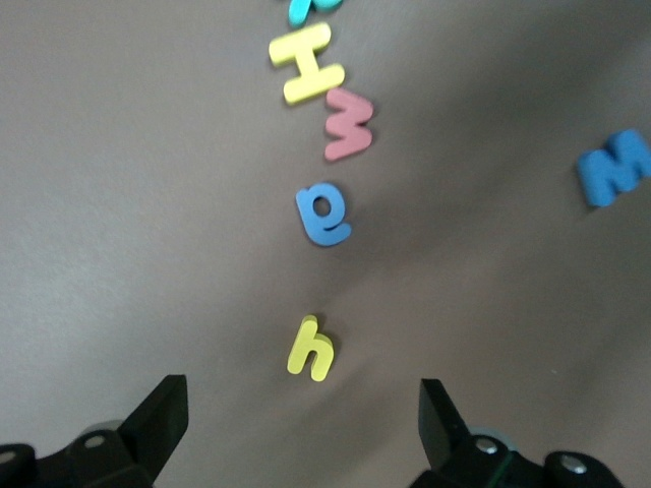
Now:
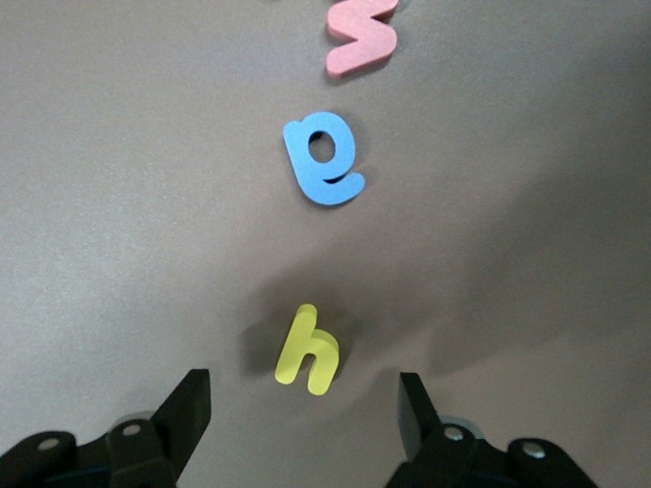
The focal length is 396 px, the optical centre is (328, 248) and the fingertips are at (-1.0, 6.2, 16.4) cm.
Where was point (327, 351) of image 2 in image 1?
[325, 348]
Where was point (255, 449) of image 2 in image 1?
[269, 427]
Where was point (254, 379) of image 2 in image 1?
[270, 372]
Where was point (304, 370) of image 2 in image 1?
[308, 363]
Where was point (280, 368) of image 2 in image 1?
[290, 362]
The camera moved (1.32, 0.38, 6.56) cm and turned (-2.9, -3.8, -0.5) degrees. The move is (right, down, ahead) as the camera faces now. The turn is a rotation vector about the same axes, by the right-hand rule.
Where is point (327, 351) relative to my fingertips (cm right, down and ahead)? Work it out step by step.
In image 1: (325, 348)
Lens distortion: small
Corrected for the turn = (325, 348) rotated by (2.9, 3.8, 0.5) degrees = (350, 327)
Parallax in y = 327 − 351 = -24 px
Pixels from centre = 327 − 248 = 79 px
Depth = (focal length × move down − pixels from centre × move ahead) / parallax = (396 × 0.38 − 79 × 6.56) / (-24) = (150.48 − 518.24) / (-24) = -367.76 / (-24) = 15.3 cm
Right of the camera = (x − centre x) × depth / focal length = (327 − 328) × 15.3 / 396 = 0.0 cm
Down from the camera = (y − centre y) × depth / focal length = (351 − 248) × 15.3 / 396 = 4.0 cm
From the fingertips = (right, down, depth) − fingertips = (0.0, 4.0, 15.3) − (-1.0, 6.2, 16.4) = (1.0, -2.2, -1.1) cm
Is that point where the fingertips would close? no
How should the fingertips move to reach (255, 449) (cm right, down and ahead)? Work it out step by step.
In image 1: (269, 427)
Lens distortion: small
Corrected for the turn = (269, 427) rotated by (2.9, 3.8, 0.5) degrees = (295, 402)
Parallax in y = 402 − 449 = -47 px
Pixels from centre = 402 − 248 = 154 px
Depth = (focal length × move down − pixels from centre × move ahead) / parallax = (396 × 0.38 − 154 × 6.56) / (-47) = (150.48 − 1010.24) / (-47) = -859.76 / (-47) = 18.3 cm
Right of the camera = (x − centre x) × depth / focal length = (255 − 328) × 18.3 / 396 = -3.4 cm
Down from the camera = (y − centre y) × depth / focal length = (449 − 248) × 18.3 / 396 = 9.3 cm
From the fingertips = (right, down, depth) − fingertips = (-3.4, 9.3, 18.3) − (-1.0, 6.2, 16.4) = (-2.4, 3.1, 1.9) cm
Is that point where the fingertips would close? no
